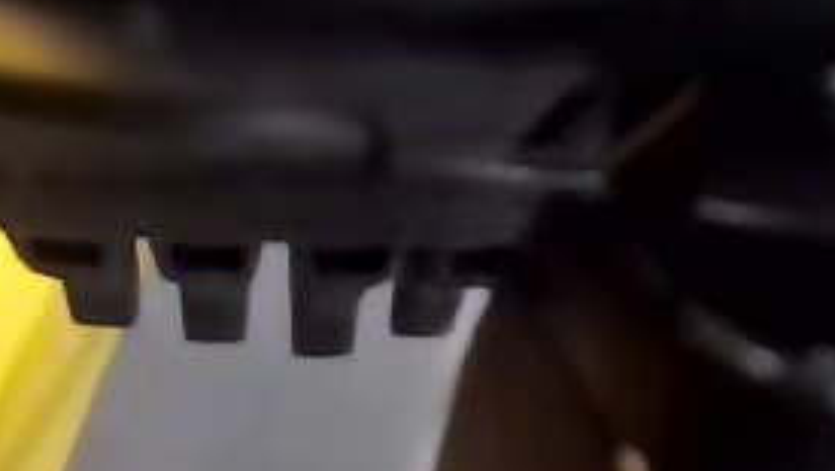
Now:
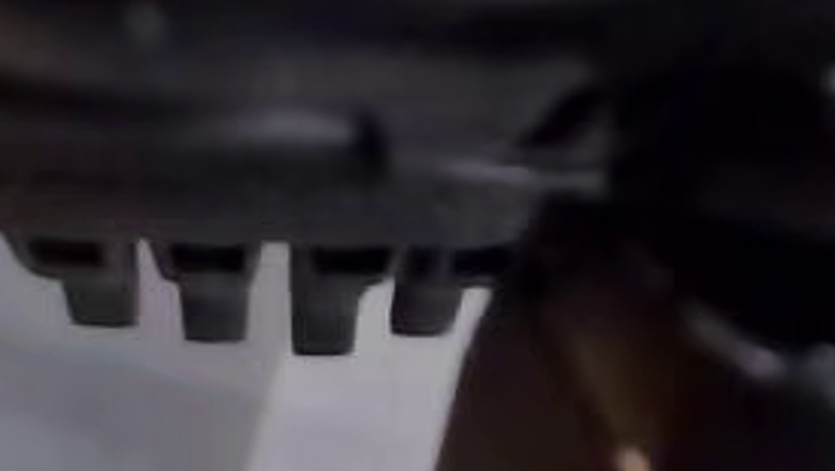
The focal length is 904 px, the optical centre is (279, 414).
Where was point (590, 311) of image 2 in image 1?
on the gripper
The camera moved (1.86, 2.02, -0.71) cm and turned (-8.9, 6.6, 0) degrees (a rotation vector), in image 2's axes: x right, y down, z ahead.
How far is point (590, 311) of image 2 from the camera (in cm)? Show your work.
In image 1: it moves with the camera, so can't triangulate
Depth by eye ≈ 5.4 cm
